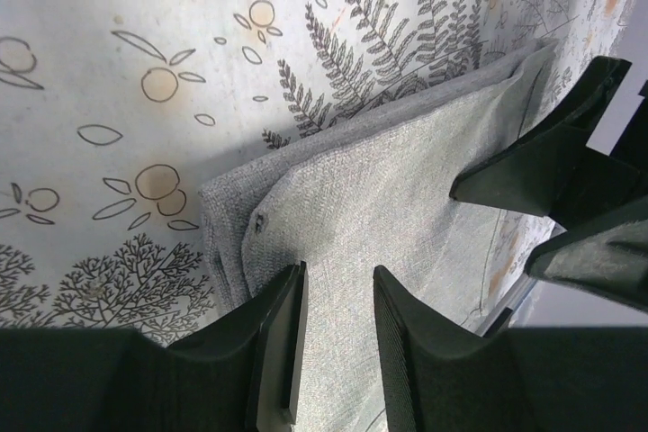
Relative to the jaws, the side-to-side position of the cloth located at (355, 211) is 7mm to the right.
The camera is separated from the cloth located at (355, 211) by 160mm.
